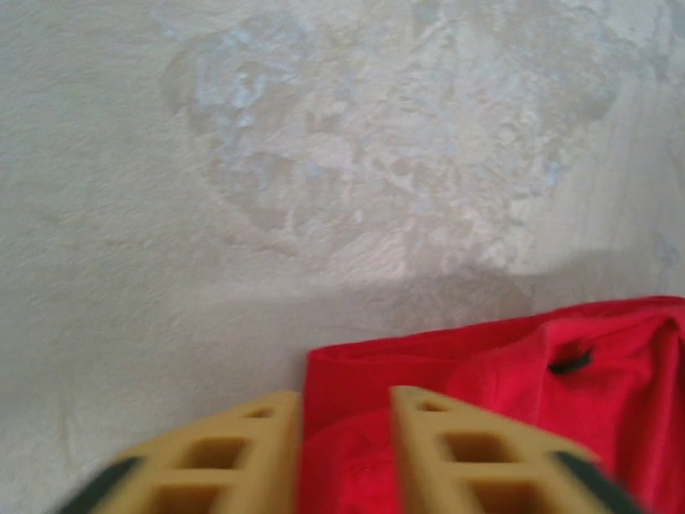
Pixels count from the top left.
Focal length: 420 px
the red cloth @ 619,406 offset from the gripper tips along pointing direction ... 2.9 in
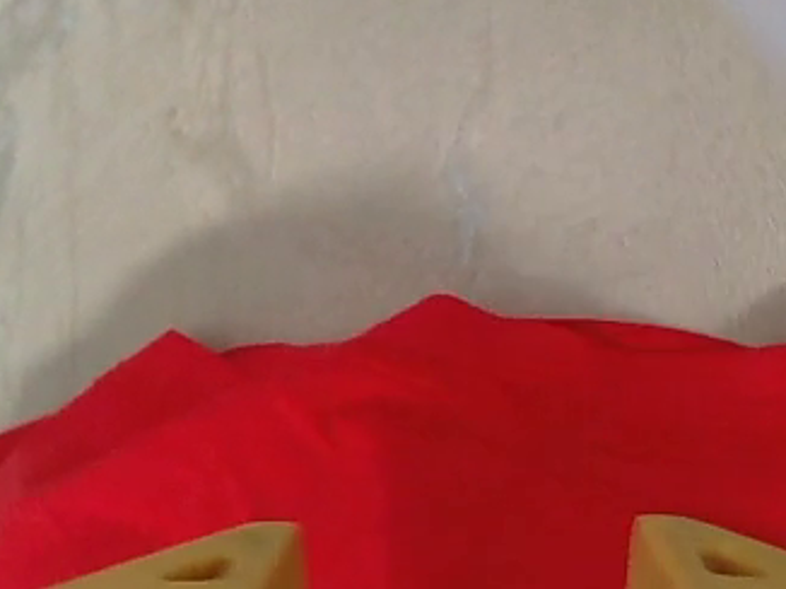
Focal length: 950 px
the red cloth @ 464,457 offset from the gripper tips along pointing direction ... 2.5 in
